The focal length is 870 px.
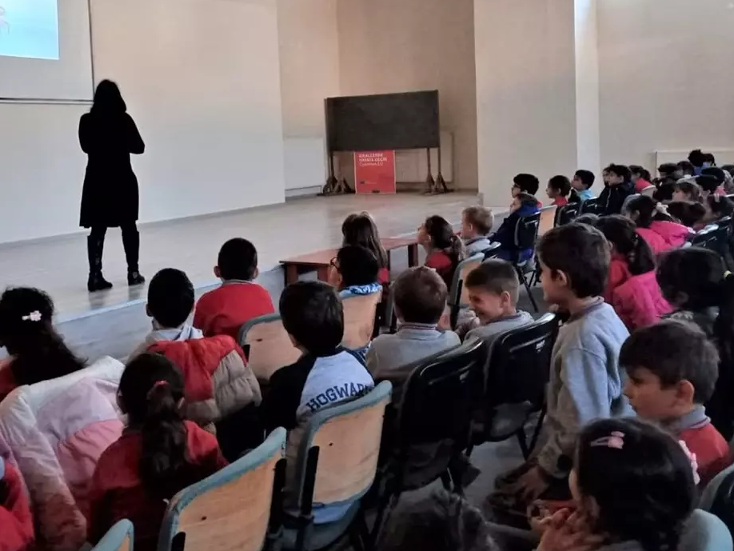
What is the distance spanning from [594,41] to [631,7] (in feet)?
1.94

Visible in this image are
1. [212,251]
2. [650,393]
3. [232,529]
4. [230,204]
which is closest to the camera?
[232,529]

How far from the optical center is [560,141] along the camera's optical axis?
36.2ft

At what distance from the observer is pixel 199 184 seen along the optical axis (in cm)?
1022

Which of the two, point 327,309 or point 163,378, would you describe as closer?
point 163,378

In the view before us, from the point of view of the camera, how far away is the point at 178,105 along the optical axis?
32.1ft

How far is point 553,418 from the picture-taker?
228 cm

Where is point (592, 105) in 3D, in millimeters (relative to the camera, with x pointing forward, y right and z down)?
(11498, 2928, -2210)

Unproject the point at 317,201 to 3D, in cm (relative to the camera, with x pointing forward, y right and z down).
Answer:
(1217, -70, -104)

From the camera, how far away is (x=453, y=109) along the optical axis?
1331cm

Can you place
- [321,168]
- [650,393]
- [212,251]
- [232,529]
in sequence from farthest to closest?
[321,168] → [212,251] → [650,393] → [232,529]

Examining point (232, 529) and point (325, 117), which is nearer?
point (232, 529)

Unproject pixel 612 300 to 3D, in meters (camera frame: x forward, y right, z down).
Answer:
(3.36, 0.93, 0.09)

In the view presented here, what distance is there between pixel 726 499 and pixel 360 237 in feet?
9.02

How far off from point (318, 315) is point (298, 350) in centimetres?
81

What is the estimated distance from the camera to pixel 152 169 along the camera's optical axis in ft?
31.3

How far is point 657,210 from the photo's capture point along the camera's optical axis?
4837mm

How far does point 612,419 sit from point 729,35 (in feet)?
35.5

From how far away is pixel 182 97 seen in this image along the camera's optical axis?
387 inches

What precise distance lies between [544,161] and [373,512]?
8.92 metres

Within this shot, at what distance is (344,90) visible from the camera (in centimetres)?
1398

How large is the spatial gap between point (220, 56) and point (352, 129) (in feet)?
12.0

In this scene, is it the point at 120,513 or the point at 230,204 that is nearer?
the point at 120,513
